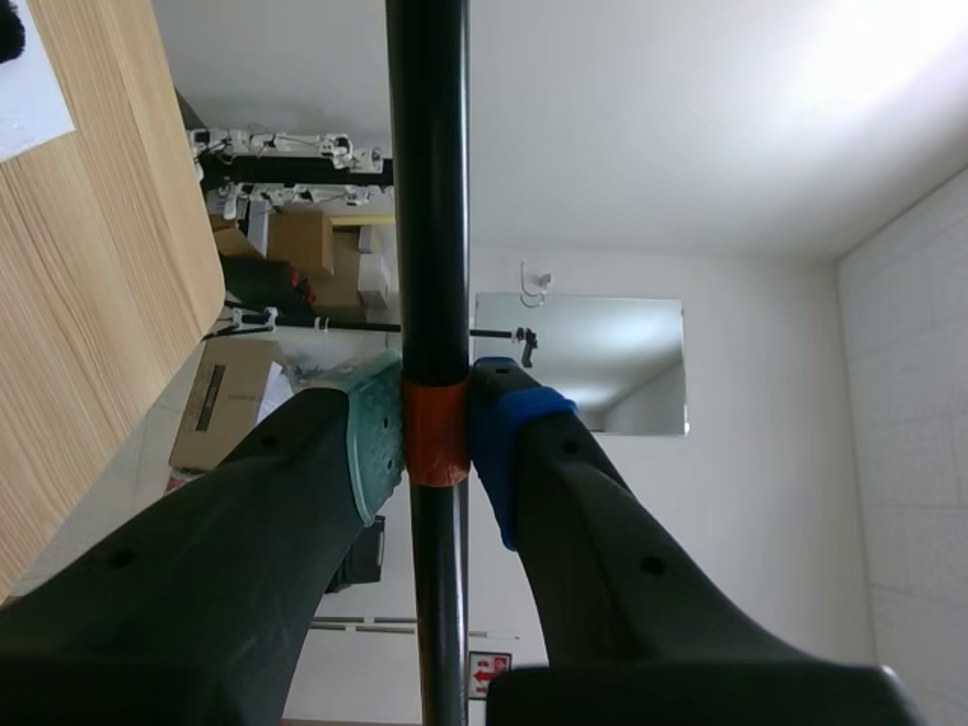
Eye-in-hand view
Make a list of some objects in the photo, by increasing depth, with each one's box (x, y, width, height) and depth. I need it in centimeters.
- white paper: [0, 0, 74, 162], 27.0 cm
- black object: [198, 153, 197, 39], 184.4 cm
- cardboard box: [209, 215, 53, 44], 206.9 cm
- cardboard box: [169, 339, 123, 131], 210.5 cm
- black object: [219, 254, 93, 61], 220.7 cm
- cardboard box: [266, 209, 70, 69], 222.4 cm
- white paper: [256, 363, 37, 62], 223.4 cm
- black object: [213, 301, 325, 67], 240.9 cm
- cardboard box: [310, 230, 56, 92], 241.4 cm
- wall mirror: [473, 293, 215, 143], 284.9 cm

